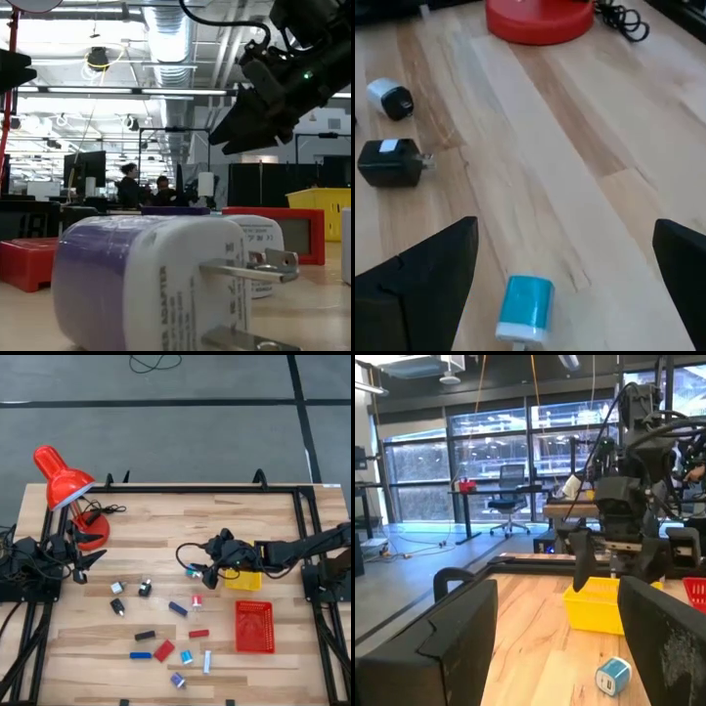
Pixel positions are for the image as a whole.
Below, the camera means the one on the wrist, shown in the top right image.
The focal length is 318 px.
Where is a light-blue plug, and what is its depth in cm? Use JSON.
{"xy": [524, 307], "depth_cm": 17.8}
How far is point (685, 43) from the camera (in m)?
0.396
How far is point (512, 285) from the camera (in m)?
0.188
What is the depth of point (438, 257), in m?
0.074
